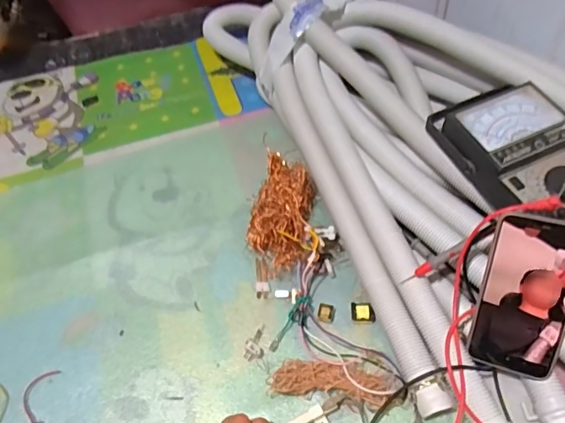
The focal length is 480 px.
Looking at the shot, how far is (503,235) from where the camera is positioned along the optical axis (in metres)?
0.427

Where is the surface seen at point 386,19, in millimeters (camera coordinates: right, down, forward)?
(140, -260, 644)

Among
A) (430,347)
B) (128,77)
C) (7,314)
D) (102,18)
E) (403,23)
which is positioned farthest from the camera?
(102,18)

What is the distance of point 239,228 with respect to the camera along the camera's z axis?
23.76 inches

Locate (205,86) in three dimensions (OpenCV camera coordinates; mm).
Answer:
(-125, -203, 775)

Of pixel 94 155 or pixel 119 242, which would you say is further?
pixel 94 155

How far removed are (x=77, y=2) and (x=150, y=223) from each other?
529 mm

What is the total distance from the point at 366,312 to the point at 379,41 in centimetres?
37.1

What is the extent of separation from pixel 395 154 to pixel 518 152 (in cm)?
14.0

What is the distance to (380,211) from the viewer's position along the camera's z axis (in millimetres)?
534

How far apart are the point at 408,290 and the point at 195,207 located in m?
0.293

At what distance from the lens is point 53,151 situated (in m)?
0.711

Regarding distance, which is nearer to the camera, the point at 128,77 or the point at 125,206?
the point at 125,206

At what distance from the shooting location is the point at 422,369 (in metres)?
0.456

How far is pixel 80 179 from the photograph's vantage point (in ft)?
2.214

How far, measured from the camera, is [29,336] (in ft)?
1.762

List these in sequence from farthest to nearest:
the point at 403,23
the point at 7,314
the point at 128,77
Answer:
the point at 128,77 → the point at 403,23 → the point at 7,314

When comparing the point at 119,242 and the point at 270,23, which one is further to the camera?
the point at 270,23

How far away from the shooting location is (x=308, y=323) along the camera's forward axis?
0.525m

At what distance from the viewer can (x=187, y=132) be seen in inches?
28.38

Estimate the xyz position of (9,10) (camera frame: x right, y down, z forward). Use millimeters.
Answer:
(-560, -413, 979)

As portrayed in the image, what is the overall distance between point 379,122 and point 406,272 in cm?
19.4

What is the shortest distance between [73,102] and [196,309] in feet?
1.433
